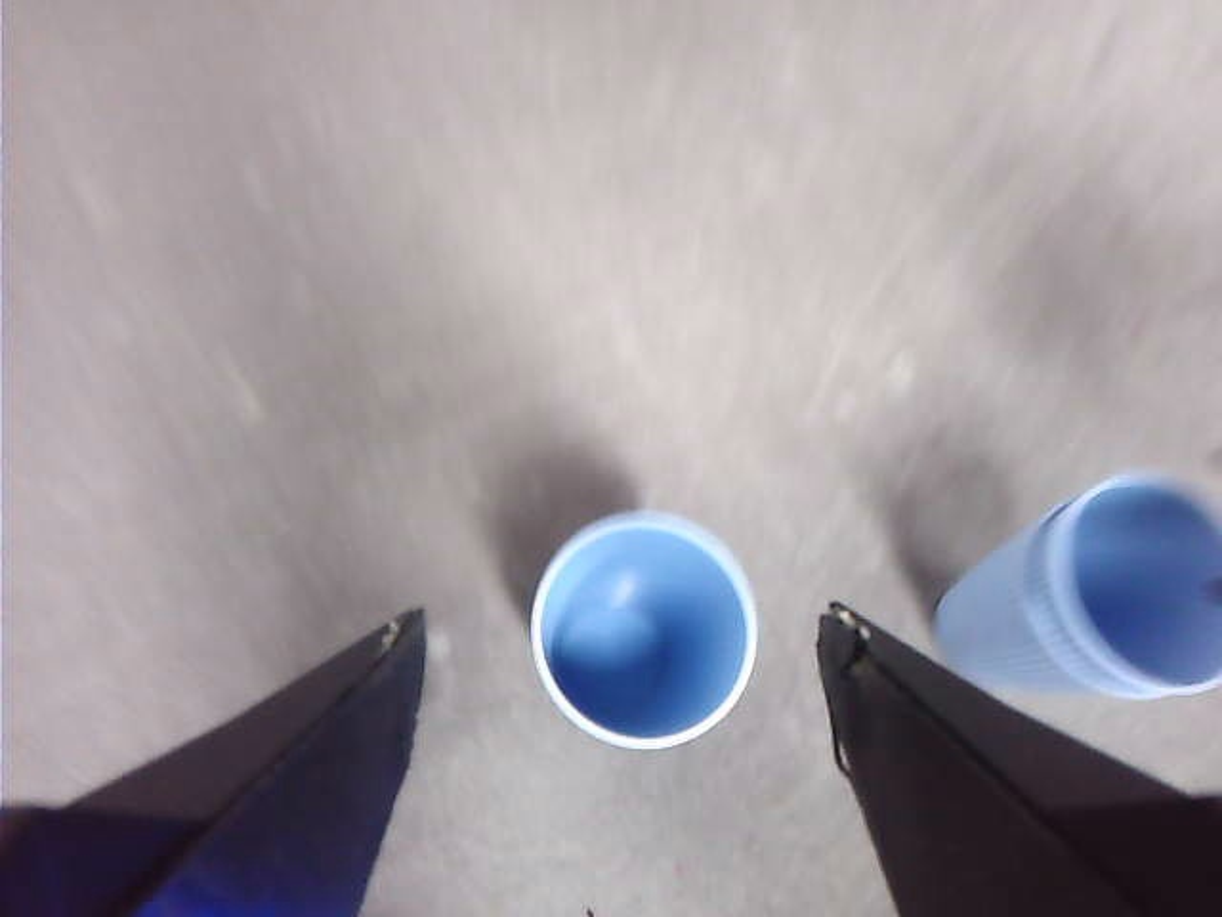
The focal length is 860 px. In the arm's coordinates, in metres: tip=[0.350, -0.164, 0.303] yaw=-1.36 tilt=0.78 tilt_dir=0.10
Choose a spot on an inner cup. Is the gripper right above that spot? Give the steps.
Inner cup: pixel (1148, 545)
Spot straight below the gripper: (562, 772)
Error right in the image ~ 0.240 m
Error up in the image ~ 0.083 m
Image right, in the arm's axes = (cos(yaw), sin(yaw)) = (cos(-1.36), sin(-1.36)) = (0.209, -0.978)
Image up, in the arm's axes = (-sin(yaw), cos(yaw)) = (0.978, 0.209)
Move = error right * image right + error up * image up = 0.240 * (0.209, -0.978) + 0.083 * (0.978, 0.209) = (0.131, -0.217) m
Goal = tip + move = (0.350, -0.164) + (0.131, -0.217) = (0.481, -0.381) m
Distance to move = sqrt(0.131**2 + (-0.217)**2) = 0.253 m
Lined up (within 0.02 m)? 0.253 >= 0.02, so no
